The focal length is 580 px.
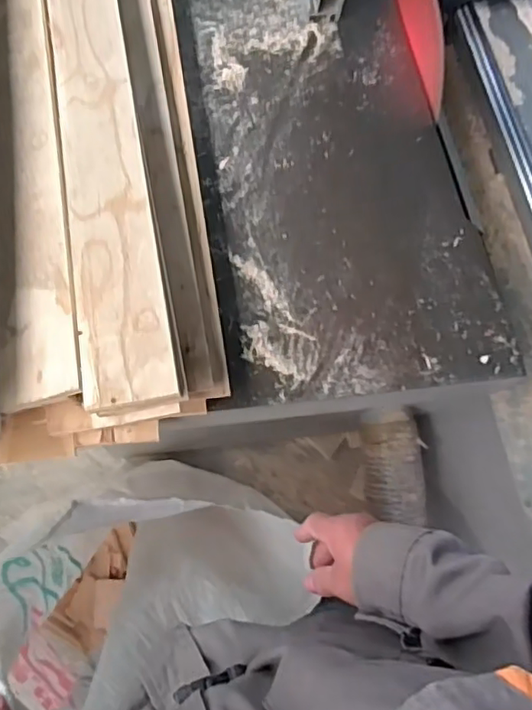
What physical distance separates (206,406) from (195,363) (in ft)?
0.186

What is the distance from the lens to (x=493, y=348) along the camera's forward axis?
2.311 feet

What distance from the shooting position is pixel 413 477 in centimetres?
114.4

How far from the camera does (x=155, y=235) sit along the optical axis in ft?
2.024

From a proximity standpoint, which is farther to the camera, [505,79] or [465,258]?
[505,79]

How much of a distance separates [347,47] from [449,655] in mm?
754

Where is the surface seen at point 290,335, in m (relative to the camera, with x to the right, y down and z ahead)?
(0.025, -0.023, 0.684)

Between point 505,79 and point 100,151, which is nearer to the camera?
point 100,151

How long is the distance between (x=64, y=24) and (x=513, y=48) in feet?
2.293

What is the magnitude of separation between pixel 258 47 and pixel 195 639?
2.474 feet

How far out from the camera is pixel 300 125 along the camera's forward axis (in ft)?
2.580

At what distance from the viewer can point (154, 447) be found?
55.00 inches

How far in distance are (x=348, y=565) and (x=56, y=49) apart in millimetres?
694

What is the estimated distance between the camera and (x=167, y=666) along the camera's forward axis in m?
0.515

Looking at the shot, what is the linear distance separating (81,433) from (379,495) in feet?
2.280

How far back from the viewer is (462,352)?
702mm

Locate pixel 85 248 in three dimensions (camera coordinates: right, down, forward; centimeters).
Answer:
(-19.4, -11.4, 60.2)

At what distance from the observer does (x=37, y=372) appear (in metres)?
0.560

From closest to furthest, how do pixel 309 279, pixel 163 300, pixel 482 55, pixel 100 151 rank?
pixel 163 300 < pixel 100 151 < pixel 309 279 < pixel 482 55

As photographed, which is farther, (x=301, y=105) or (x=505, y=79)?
(x=505, y=79)

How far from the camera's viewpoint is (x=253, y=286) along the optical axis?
2.299 ft

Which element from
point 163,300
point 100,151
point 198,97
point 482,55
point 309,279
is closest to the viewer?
point 163,300

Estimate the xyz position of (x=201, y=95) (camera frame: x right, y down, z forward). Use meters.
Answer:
(-0.092, -0.359, 0.790)
